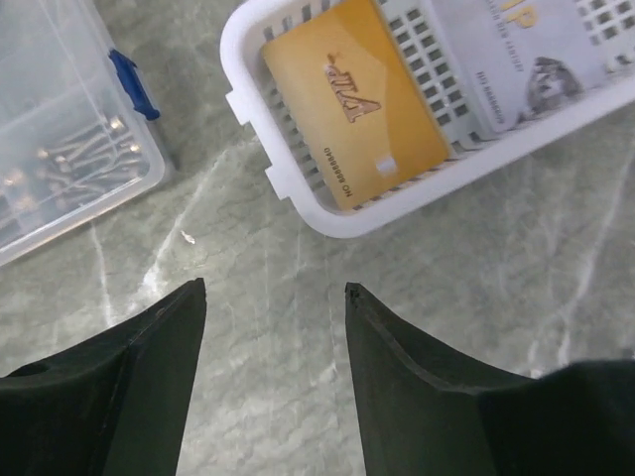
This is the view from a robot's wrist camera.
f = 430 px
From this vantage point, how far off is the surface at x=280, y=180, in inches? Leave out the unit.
7.1
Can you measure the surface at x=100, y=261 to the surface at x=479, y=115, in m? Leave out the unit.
0.203
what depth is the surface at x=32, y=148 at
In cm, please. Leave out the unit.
17.9
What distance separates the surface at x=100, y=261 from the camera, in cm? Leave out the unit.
22.2
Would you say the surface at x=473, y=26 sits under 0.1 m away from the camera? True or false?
false
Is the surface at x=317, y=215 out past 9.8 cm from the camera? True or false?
true
